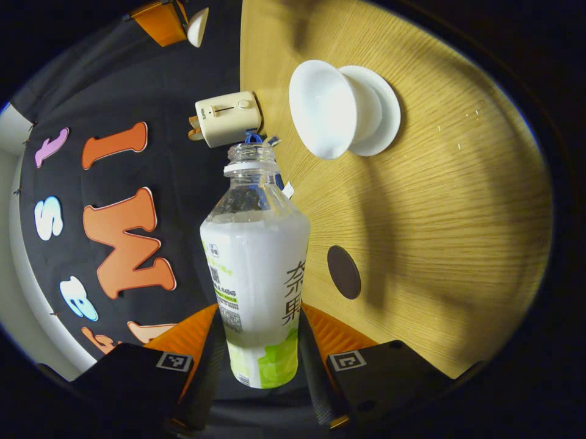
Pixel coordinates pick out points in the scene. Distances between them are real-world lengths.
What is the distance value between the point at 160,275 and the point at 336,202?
57.1cm

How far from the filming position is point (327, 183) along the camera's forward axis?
280mm

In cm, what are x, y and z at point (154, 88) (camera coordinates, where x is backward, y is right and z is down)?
(-37.5, -41.9, -50.4)

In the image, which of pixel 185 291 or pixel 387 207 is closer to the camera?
pixel 387 207

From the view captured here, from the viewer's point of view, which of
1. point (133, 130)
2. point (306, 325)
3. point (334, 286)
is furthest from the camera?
point (133, 130)

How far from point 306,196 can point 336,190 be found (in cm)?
11.3

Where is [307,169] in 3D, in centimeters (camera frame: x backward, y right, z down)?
(-32.9, 2.7, -9.7)

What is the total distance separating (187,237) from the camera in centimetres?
53.6

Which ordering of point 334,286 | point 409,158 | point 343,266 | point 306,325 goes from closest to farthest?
point 306,325 < point 409,158 < point 343,266 < point 334,286

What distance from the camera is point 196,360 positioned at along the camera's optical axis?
6.0 centimetres

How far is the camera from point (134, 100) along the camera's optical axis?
0.356m

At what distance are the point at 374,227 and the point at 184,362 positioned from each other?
0.696ft

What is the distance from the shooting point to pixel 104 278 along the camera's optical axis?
412 millimetres

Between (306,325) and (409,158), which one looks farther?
(409,158)

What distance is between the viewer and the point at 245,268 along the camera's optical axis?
8.2 cm

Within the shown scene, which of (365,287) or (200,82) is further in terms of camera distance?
(200,82)

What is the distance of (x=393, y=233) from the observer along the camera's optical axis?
177mm

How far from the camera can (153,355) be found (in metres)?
0.050

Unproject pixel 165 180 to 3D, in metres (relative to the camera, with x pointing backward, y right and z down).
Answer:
(-0.516, -0.403, -0.149)

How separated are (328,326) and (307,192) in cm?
28.8

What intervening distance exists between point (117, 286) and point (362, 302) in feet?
2.400

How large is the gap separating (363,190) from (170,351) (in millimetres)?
228

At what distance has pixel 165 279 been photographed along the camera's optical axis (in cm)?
49.3
